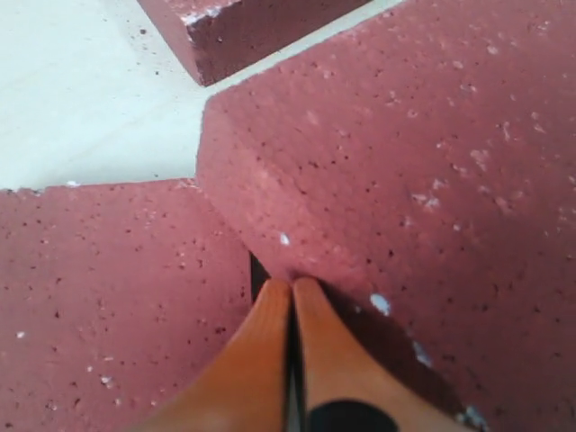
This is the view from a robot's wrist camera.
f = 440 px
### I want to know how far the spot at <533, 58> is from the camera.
The spot at <533, 58> sits about 0.139 meters away.

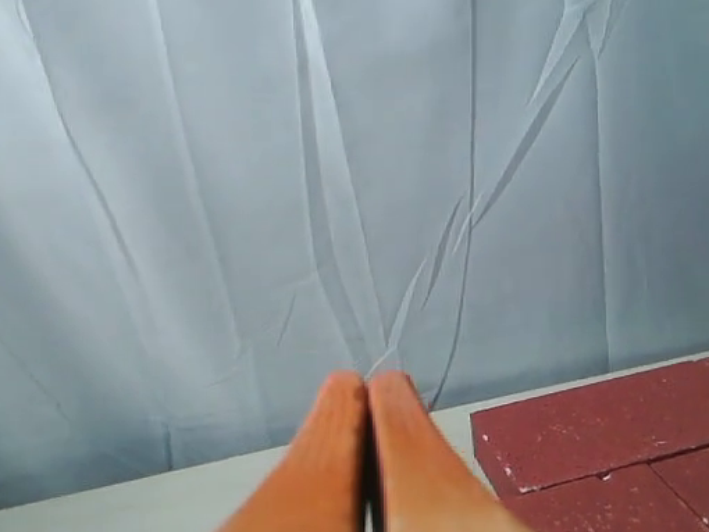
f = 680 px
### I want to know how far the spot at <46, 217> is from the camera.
The spot at <46, 217> sits about 0.656 meters away.

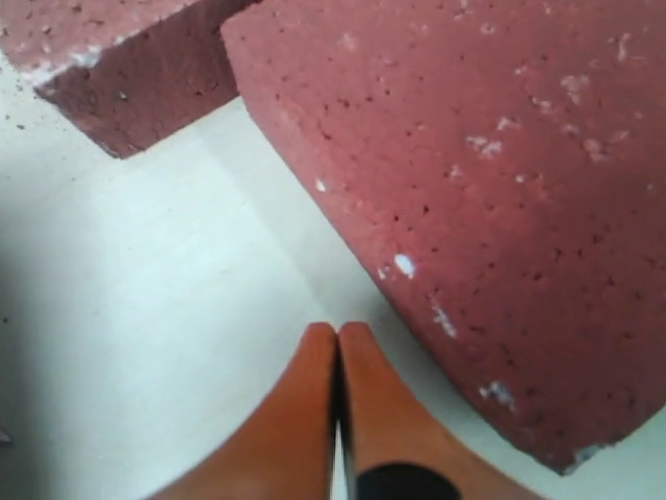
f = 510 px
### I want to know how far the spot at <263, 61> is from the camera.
The spot at <263, 61> sits about 0.115 meters away.

